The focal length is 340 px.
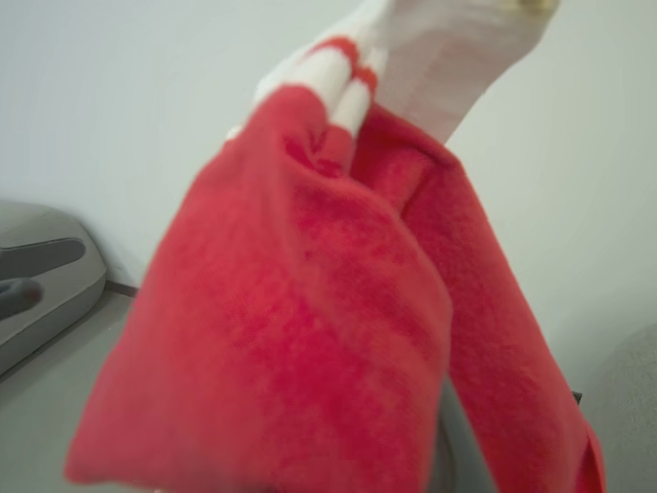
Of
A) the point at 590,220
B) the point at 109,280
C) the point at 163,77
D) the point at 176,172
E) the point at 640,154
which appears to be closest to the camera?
the point at 640,154

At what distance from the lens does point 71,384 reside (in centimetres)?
83.0

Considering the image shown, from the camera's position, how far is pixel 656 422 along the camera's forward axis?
0.256 metres

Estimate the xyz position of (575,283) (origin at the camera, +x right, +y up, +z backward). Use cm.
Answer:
(34.7, -5.3, -45.3)

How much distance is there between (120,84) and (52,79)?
0.719 feet

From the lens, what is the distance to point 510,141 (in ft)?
1.318

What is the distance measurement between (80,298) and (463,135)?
1.096m

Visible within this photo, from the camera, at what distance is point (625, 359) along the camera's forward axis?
0.330m

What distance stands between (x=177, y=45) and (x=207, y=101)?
0.095 metres

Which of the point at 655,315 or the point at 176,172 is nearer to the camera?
the point at 655,315

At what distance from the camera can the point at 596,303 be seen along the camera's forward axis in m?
0.453

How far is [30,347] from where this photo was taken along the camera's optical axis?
90.5 cm

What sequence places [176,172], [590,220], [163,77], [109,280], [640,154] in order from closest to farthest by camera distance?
1. [640,154]
2. [590,220]
3. [163,77]
4. [176,172]
5. [109,280]

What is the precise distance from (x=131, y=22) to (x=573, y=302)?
0.839 metres

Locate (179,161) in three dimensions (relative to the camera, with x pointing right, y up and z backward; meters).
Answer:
(-0.299, 0.171, -0.706)

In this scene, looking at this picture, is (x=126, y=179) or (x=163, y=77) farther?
(x=126, y=179)

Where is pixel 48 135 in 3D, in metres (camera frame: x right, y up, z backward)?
(-0.692, 0.275, -0.865)

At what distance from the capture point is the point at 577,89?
344 millimetres

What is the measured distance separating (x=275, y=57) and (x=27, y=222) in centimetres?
86.9

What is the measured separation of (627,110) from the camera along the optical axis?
1.086 feet

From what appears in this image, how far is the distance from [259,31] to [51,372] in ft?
3.065

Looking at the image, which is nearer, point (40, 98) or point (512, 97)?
point (512, 97)

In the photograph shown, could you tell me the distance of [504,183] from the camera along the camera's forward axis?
0.431 meters
